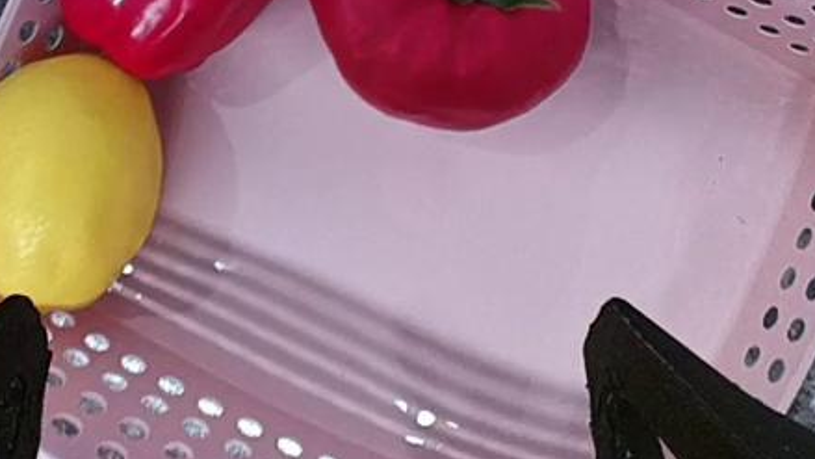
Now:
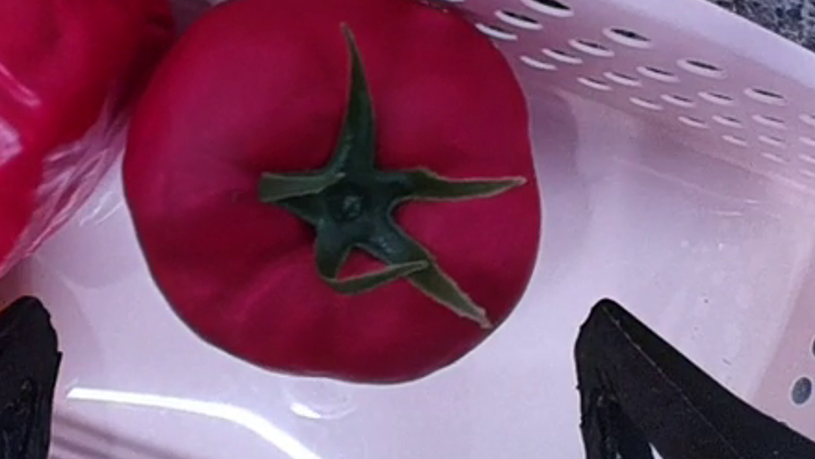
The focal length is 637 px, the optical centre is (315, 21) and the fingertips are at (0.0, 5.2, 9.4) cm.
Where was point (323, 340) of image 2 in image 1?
[448, 64]
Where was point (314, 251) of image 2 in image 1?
out of view
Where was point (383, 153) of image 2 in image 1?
out of view
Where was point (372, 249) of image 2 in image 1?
out of view
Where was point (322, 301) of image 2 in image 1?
[450, 31]
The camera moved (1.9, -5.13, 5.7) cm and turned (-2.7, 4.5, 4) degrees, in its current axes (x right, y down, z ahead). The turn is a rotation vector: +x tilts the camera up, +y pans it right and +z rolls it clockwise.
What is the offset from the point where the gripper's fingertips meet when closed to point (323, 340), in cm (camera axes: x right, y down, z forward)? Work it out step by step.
In image 1: (448, 64)
Lens distortion: too large to triangulate
Depth: about 9.8 cm
Right of the camera: about 0.1 cm
Down from the camera: about 5.3 cm
Offset = (right, down, depth) - fingertips = (0.1, 5.3, 9.8) - (0.0, 5.2, 9.4) = (0.1, 0.1, 0.4) cm
If I closed now, would that point be between the fingertips? yes
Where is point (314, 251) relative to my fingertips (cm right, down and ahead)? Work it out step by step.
In image 1: out of view, so can't triangulate
Depth: about 9.6 cm
Right of the camera = (x - centre x) * depth / focal length = (314 - 315) * 9.6 / 637 = 0.0 cm
Down from the camera = (y - centre y) * depth / focal length = (251 - 21) * 9.6 / 637 = 3.5 cm
Offset = (right, down, depth) - fingertips = (0.0, 3.5, 9.6) - (0.0, 5.2, 9.4) = (0.0, -1.7, 0.2) cm
If I closed now, would that point be between the fingertips? maybe
